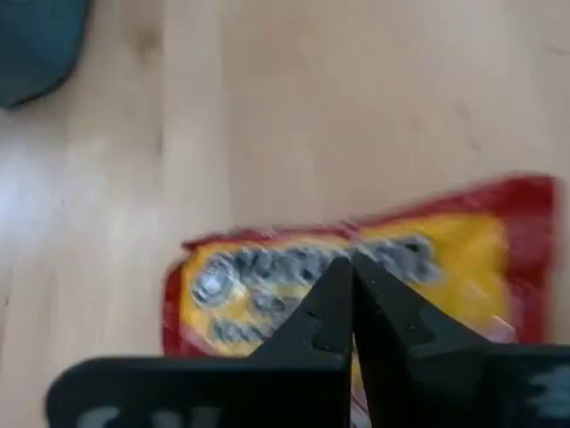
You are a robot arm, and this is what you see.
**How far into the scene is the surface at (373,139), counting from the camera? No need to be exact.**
roughly 0.17 m

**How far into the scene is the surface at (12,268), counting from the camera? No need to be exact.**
roughly 0.28 m

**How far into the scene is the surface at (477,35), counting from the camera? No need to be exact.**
roughly 0.16 m

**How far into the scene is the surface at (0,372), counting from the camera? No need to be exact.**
roughly 0.26 m

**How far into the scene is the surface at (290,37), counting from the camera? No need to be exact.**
roughly 0.21 m

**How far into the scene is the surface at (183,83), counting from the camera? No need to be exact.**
roughly 0.24 m

